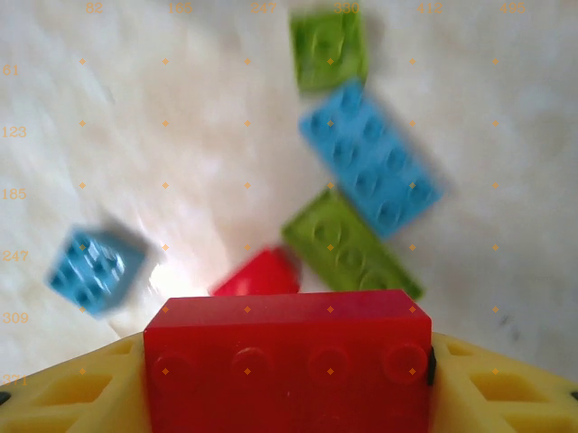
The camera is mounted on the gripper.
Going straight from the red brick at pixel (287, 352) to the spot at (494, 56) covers 17.0 cm.
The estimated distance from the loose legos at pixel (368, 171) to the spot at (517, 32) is 10.0 cm.
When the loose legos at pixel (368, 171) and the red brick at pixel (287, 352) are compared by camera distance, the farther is the loose legos.
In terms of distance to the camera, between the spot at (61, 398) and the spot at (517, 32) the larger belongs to the spot at (517, 32).
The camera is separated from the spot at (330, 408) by 7.3 cm.
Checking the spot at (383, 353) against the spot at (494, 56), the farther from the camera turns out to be the spot at (494, 56).
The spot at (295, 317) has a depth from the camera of 7.3 cm.
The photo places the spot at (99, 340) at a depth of 18.3 cm.
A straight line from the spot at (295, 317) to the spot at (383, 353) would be 1.9 cm long.
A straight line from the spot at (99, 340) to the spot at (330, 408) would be 15.6 cm long.
